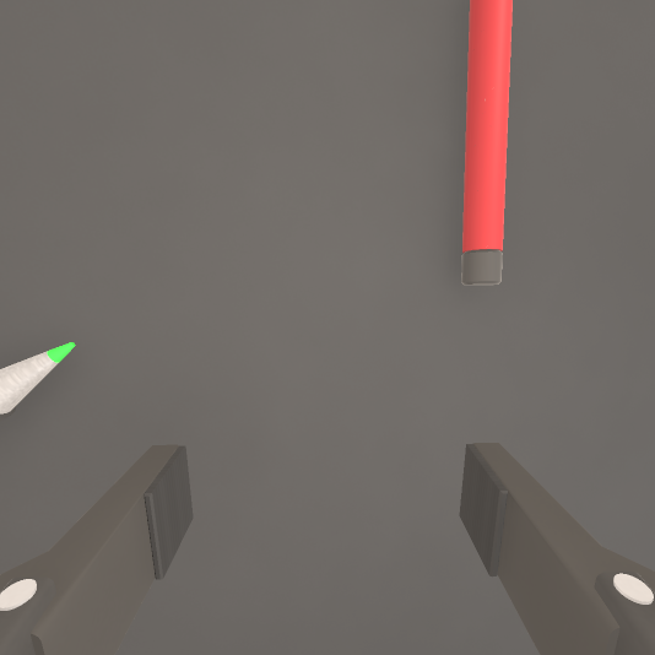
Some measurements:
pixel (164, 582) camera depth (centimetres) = 12.5
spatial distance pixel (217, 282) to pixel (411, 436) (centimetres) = 9.4
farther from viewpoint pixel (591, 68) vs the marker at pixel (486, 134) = pixel (591, 68)
